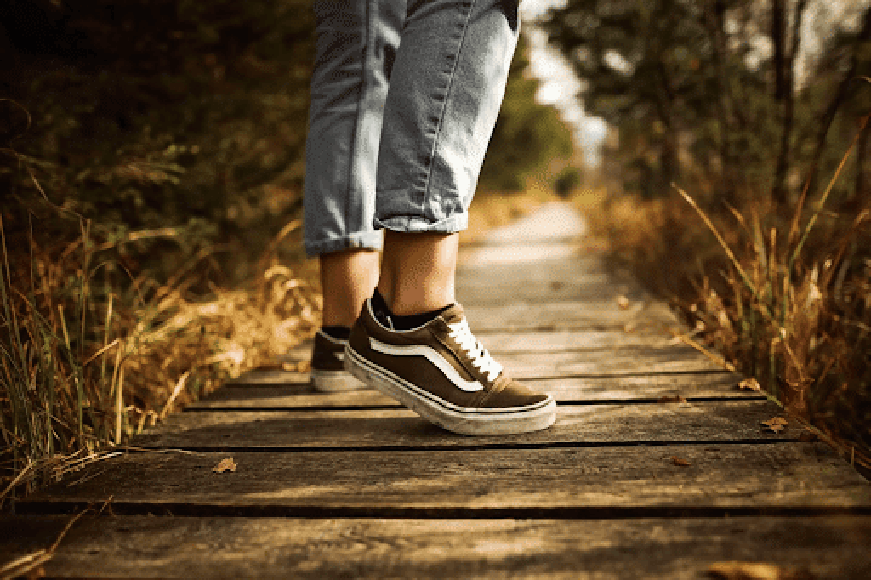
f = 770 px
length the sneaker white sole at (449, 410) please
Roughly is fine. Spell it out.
twenty-six centimetres
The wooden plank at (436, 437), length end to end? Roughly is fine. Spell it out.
eighty-four centimetres
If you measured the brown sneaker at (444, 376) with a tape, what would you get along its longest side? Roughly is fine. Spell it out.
twenty-eight centimetres
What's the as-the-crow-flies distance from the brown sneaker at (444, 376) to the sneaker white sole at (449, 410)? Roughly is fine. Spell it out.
four centimetres
